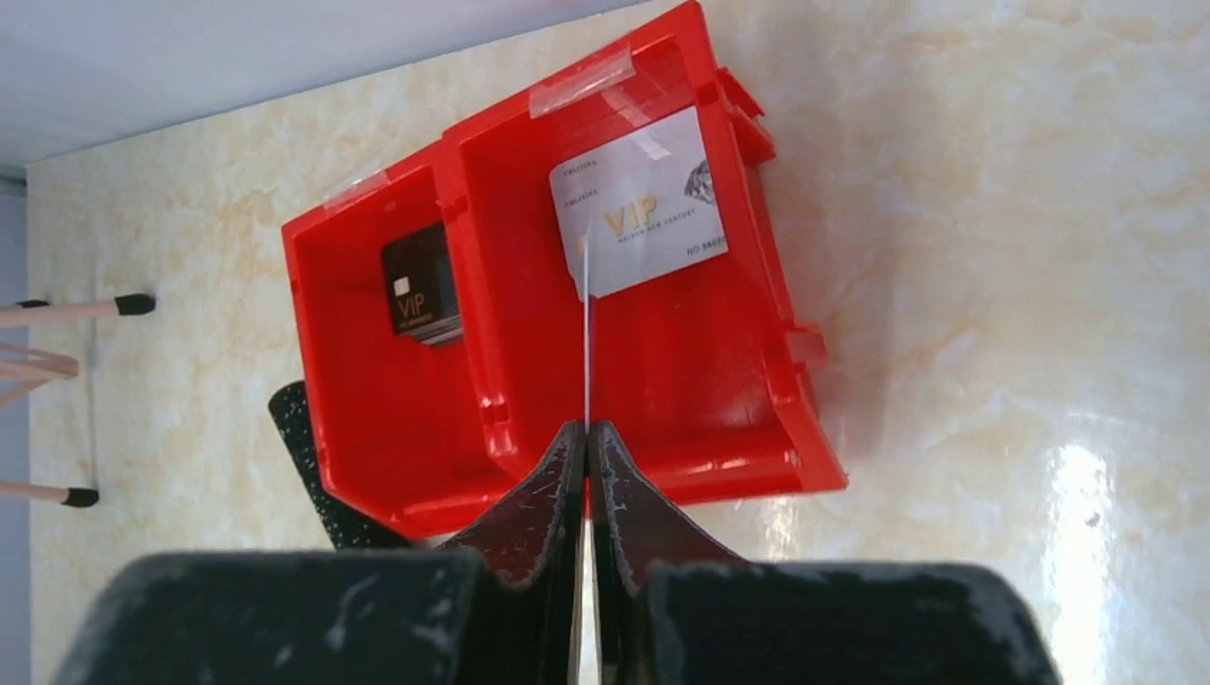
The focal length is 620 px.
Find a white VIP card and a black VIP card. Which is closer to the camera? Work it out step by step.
White VIP card: at (639, 204), depth: about 27.7 cm
Black VIP card: at (420, 281), depth: about 34.4 cm
Comparison: 27.7 < 34.4
Closer to the camera: white VIP card
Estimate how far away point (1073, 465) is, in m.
0.222
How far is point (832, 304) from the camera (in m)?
0.263
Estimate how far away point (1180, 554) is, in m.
0.208
